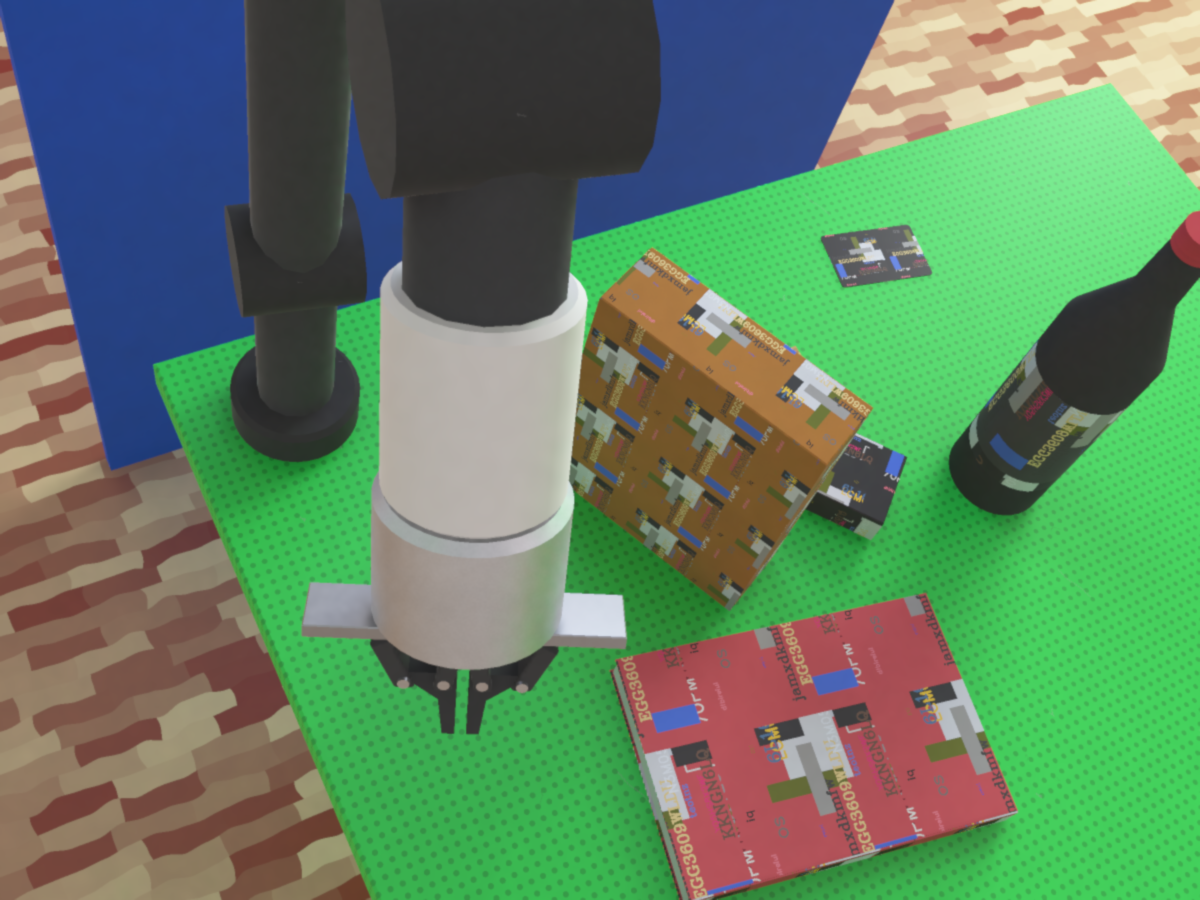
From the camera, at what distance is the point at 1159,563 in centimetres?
107.5

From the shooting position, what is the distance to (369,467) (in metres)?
0.99

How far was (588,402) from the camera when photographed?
0.92 meters

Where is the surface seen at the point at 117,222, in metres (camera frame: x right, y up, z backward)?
(-0.451, 0.213, -1.305)

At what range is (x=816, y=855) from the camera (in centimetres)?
88.9

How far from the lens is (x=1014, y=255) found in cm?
120.7

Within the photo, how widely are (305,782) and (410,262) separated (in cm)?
121.3

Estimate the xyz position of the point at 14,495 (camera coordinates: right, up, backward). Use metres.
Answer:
(-0.682, -0.053, -1.627)

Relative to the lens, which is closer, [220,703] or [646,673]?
[646,673]

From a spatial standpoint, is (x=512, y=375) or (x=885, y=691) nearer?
(x=512, y=375)

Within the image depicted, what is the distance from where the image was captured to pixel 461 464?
0.44 meters

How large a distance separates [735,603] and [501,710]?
0.18 meters

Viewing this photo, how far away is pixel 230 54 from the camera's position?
1.20 metres

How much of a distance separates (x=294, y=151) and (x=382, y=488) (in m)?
0.31

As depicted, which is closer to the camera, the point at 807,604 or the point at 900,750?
the point at 900,750

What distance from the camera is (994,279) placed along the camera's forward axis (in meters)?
1.19

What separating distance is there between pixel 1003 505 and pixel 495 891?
47.7 cm
